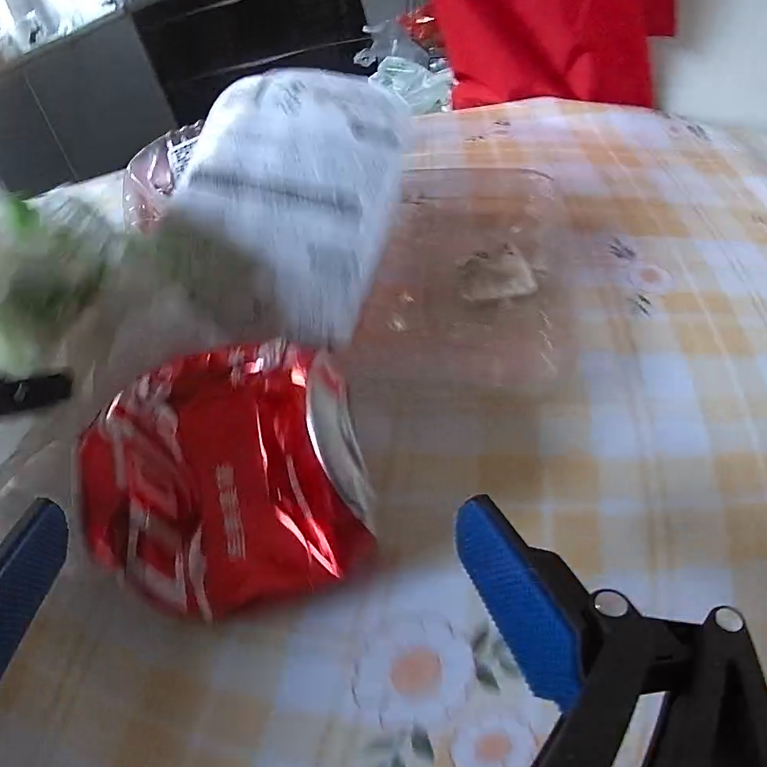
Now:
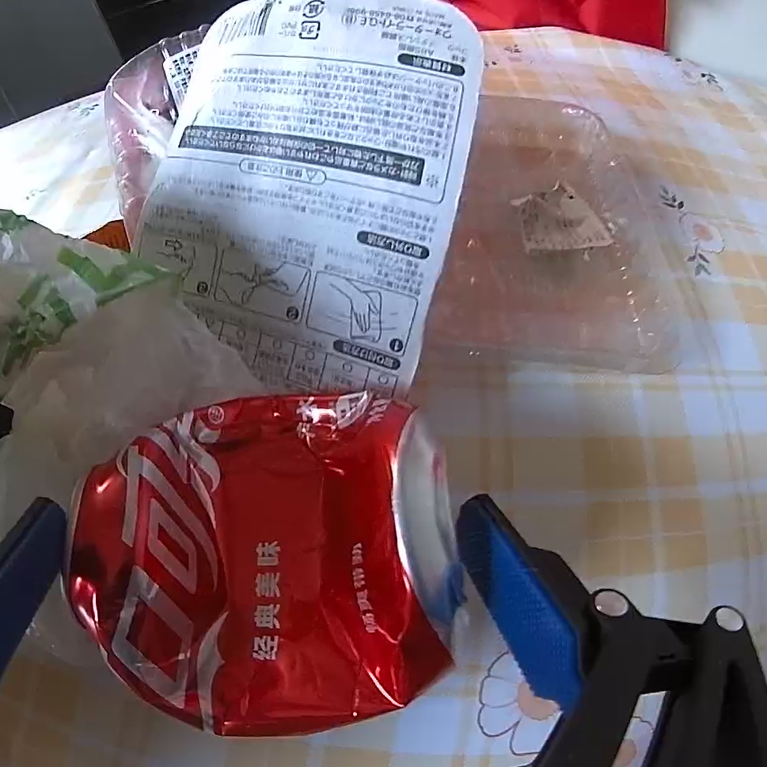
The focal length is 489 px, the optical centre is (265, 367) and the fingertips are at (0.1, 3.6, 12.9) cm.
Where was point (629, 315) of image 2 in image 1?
[541, 351]
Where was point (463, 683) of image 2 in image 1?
[344, 647]
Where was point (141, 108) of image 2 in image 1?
[150, 187]
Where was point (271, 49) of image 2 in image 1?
[260, 120]
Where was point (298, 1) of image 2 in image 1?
[286, 82]
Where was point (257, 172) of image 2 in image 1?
[242, 211]
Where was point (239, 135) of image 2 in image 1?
[230, 186]
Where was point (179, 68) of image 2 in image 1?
[179, 157]
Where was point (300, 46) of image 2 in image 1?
[282, 119]
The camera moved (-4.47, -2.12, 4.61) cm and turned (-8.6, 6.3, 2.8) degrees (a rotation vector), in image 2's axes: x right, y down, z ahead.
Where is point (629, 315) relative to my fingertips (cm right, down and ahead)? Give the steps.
Match in image 1: (541, 351)
Lens distortion: too large to triangulate
Depth by eye: about 16.1 cm
Right of the camera: about 15.2 cm
Down from the camera: about -2.2 cm
From the fingertips = (right, down, depth) - fingertips = (15.2, -2.2, 16.1) - (0.1, 3.6, 12.9) = (15.1, -5.8, 3.2) cm
Is that point where the fingertips would close? no
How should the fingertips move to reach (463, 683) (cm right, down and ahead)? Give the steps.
Match in image 1: (344, 647)
Lens distortion: too large to triangulate
Depth by eye: about 11.1 cm
Right of the camera: about 5.7 cm
Down from the camera: about 9.1 cm
From the fingertips = (right, down, depth) - fingertips = (5.7, 9.1, 11.1) - (0.1, 3.6, 12.9) = (5.6, 5.5, -1.8) cm
Is that point where the fingertips would close? no
